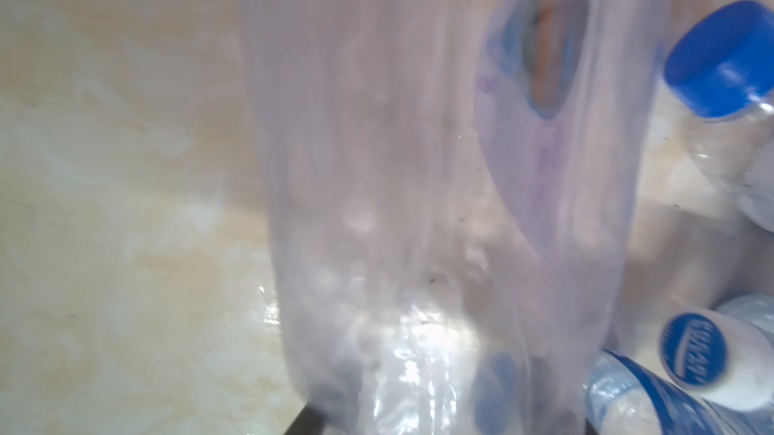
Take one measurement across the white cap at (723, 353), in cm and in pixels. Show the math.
True size ≈ 2.9 cm
Opposite edges: (707, 400), (736, 319)
Apparent size = √((736 - 707)² + (400 - 319)²) = 86 px
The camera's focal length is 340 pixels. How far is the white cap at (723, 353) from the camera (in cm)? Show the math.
Distance from the camera = focal length · true size / apparent size = 340 · 2.9 / 86 = 11.5 cm
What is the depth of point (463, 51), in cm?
11.6
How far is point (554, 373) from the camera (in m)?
0.16
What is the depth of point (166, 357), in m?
0.13
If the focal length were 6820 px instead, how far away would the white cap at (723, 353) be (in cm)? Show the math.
Distance from the camera = focal length · true size / apparent size = 6820 · 2.9 / 86 = 230.0 cm
